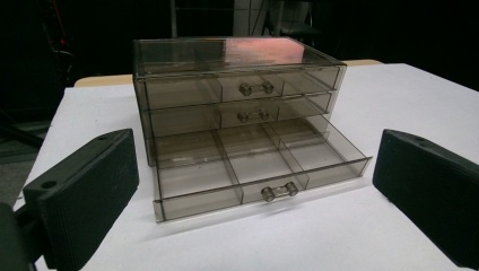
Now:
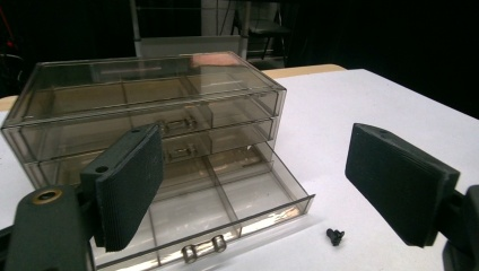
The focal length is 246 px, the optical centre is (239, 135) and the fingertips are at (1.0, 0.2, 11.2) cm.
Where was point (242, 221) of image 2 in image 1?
[310, 172]
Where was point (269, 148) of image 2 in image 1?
[325, 120]
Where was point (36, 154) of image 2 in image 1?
[150, 104]
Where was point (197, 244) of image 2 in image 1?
[273, 187]
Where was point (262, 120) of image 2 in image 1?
[321, 93]
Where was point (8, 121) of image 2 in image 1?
[137, 74]
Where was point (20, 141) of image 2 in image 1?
[144, 91]
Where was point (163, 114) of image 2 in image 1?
[244, 79]
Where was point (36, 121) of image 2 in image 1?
[155, 75]
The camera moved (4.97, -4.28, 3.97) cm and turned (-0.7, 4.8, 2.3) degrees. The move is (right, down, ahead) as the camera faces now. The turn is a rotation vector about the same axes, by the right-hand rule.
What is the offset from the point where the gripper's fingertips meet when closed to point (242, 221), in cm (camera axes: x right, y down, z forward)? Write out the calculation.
Same point in image 1: (310, 172)
Lens distortion: small
Corrected for the turn = (310, 172) rotated by (0.7, -4.8, -2.3) degrees = (289, 166)
Disparity in y = 166 - 221 = -55 px
Pixels from centre = 166 - 135 = 31 px
Depth = (focal length * move down - pixels from centre * move ahead) / disparity = (246 * (-4.28) - 31 * 3.97) / (-55) = (-1052.88 - 123.07) / (-55) = -1175.95 / (-55) = 21.4 cm
Right of the camera = (x - centre x) * depth / focal length = (242 - 239) * 21.4 / 246 = 0.3 cm
Down from the camera = (y - centre y) * depth / focal length = (221 - 135) * 21.4 / 246 = 7.5 cm
Offset = (right, down, depth) - fingertips = (0.3, 7.5, 21.4) - (1.0, 0.2, 11.2) = (-0.7, 7.3, 10.2) cm
Between the fingers? no
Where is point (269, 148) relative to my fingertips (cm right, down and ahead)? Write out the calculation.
Same point in image 1: (325, 120)
Lens distortion: small
Corrected for the turn = (325, 120) rotated by (0.7, -4.8, -2.3) degrees = (302, 114)
Disparity in y = 114 - 148 = -34 px
Pixels from centre = 114 - 135 = -21 px
Depth = (focal length * move down - pixels from centre * move ahead) / disparity = (246 * (-4.28) - (-21) * 3.97) / (-34) = (-1052.88 - (-83.37)) / (-34) = -969.51 / (-34) = 28.5 cm
Right of the camera = (x - centre x) * depth / focal length = (269 - 239) * 28.5 / 246 = 3.5 cm
Down from the camera = (y - centre y) * depth / focal length = (148 - 135) * 28.5 / 246 = 1.5 cm
Offset = (right, down, depth) - fingertips = (3.5, 1.5, 28.5) - (1.0, 0.2, 11.2) = (2.5, 1.3, 17.3) cm
Between the fingers? no
